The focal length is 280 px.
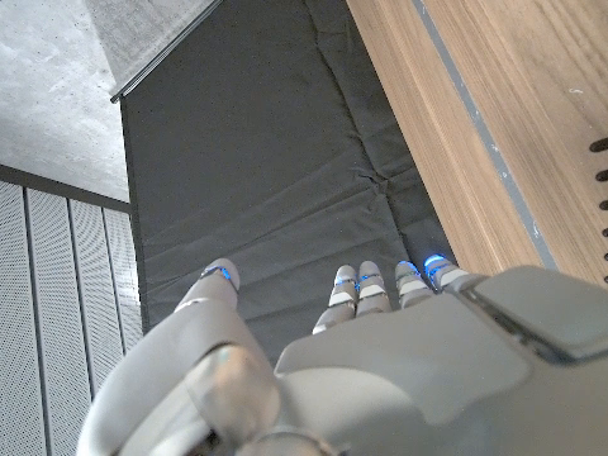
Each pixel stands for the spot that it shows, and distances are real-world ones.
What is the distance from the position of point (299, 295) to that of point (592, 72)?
0.60m

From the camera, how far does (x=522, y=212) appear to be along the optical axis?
24.4 centimetres

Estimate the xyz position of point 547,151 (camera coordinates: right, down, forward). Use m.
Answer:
(0.159, -0.046, 0.193)

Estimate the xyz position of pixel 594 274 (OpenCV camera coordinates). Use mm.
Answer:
(187, 28, 188)

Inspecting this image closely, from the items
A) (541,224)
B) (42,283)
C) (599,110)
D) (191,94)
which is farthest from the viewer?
(42,283)

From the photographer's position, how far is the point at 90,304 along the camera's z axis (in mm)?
1390

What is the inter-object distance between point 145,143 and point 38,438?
112.6cm

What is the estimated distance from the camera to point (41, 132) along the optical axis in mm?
1189

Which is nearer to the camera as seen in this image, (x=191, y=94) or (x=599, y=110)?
(x=599, y=110)

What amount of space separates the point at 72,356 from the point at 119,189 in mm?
914

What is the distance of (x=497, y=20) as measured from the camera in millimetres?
199

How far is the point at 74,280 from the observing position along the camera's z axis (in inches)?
53.58

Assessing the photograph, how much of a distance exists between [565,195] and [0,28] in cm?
136.2

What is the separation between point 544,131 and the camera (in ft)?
0.62

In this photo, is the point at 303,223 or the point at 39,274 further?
the point at 39,274

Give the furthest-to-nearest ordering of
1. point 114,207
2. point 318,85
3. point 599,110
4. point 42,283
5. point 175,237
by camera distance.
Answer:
point 114,207 → point 42,283 → point 175,237 → point 318,85 → point 599,110

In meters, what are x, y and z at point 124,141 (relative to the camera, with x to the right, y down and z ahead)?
(-0.675, -0.297, 1.041)

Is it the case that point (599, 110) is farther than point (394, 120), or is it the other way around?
point (394, 120)

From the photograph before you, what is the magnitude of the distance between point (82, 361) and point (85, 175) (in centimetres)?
89.6

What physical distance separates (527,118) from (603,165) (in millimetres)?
60

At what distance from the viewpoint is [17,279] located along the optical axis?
3.763ft

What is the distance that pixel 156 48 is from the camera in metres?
1.04

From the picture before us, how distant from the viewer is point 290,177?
2.414 ft
